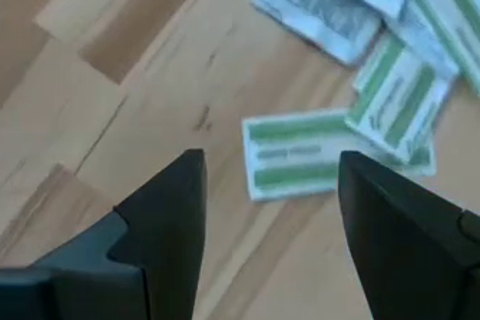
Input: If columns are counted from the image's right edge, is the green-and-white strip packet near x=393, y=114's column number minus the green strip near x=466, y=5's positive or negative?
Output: positive
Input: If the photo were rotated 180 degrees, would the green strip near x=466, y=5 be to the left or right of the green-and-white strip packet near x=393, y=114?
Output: left
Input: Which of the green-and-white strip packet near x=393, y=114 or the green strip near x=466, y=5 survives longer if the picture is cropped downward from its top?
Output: the green-and-white strip packet
